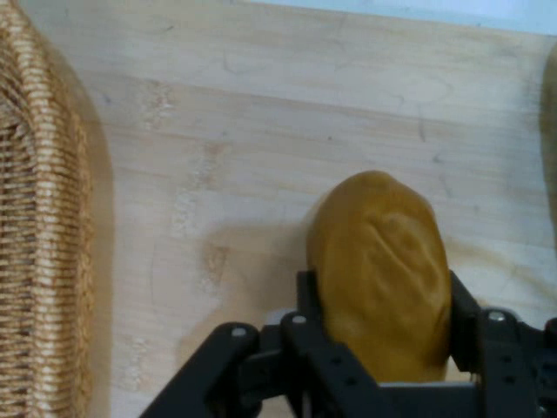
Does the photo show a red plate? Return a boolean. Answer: False
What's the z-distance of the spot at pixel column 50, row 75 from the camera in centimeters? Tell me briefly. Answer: Maybe 20 centimetres.
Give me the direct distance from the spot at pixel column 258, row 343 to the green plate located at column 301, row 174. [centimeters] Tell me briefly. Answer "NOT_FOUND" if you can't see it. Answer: NOT_FOUND
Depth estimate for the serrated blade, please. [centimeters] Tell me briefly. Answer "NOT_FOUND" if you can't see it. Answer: NOT_FOUND
